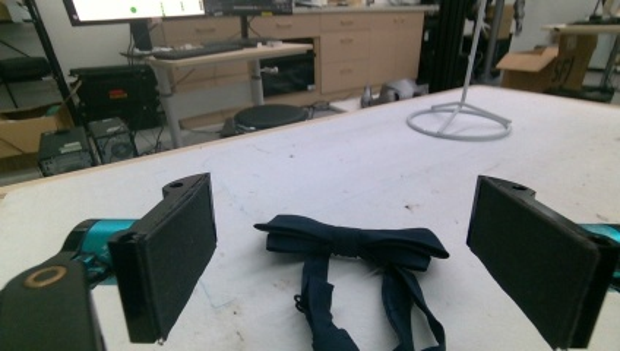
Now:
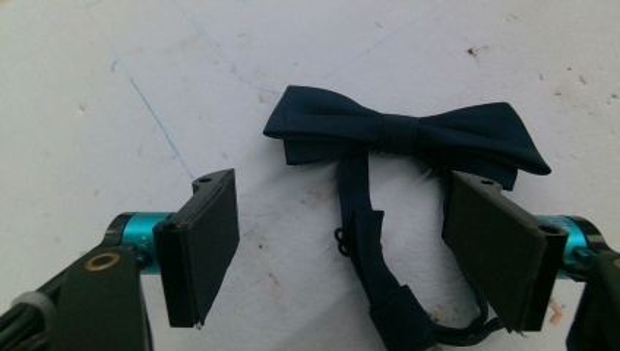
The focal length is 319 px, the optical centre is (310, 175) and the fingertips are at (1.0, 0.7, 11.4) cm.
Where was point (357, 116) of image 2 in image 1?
[319, 225]
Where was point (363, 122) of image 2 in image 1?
[323, 228]
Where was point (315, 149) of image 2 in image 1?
[288, 242]
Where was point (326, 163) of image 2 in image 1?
[297, 262]
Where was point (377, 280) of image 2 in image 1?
[322, 322]
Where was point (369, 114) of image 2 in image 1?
[327, 226]
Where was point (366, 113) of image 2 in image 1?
[326, 225]
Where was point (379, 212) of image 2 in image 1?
[330, 285]
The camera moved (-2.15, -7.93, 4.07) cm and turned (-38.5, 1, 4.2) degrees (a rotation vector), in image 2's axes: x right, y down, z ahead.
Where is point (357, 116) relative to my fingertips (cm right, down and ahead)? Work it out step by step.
Match in image 1: (319, 225)
Lens distortion: small
Corrected for the turn = (319, 225) rotated by (38.5, -1, -4.2) degrees = (309, -7)
Disparity in y = -7 - 116 = -123 px
Pixels from centre = -7 - 175 = -182 px
Depth = (focal length * move down - pixels from centre * move ahead) / disparity = (319 * (-7.93) - (-182) * 4.07) / (-123) = (-2529.67 - (-740.74)) / (-123) = -1788.93 / (-123) = 14.5 cm
Right of the camera = (x - centre x) * depth / focal length = (357 - 310) * 14.5 / 319 = 2.1 cm
Down from the camera = (y - centre y) * depth / focal length = (116 - 175) * 14.5 / 319 = -2.7 cm
From the fingertips = (right, down, depth) - fingertips = (2.1, -2.7, 14.5) - (1.0, 0.7, 11.4) = (1.1, -3.4, 3.1) cm
Between the fingers? no
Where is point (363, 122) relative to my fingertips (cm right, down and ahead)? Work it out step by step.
Match in image 1: (323, 228)
Lens distortion: small
Corrected for the turn = (323, 228) rotated by (38.5, -1, -4.2) degrees = (314, -3)
Disparity in y = -3 - 122 = -125 px
Pixels from centre = -3 - 175 = -178 px
Depth = (focal length * move down - pixels from centre * move ahead) / disparity = (319 * (-7.93) - (-178) * 4.07) / (-125) = (-2529.67 - (-724.46)) / (-125) = -1805.21 / (-125) = 14.4 cm
Right of the camera = (x - centre x) * depth / focal length = (363 - 310) * 14.4 / 319 = 2.4 cm
Down from the camera = (y - centre y) * depth / focal length = (122 - 175) * 14.4 / 319 = -2.4 cm
From the fingertips = (right, down, depth) - fingertips = (2.4, -2.4, 14.4) - (1.0, 0.7, 11.4) = (1.4, -3.1, 3.0) cm
Between the fingers? no
